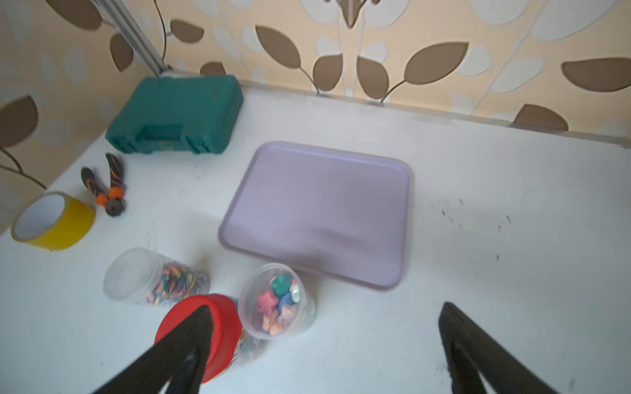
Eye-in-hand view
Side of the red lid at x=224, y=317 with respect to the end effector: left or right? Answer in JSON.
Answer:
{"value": "left"}
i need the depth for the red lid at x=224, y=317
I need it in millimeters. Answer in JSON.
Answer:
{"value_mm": 216}
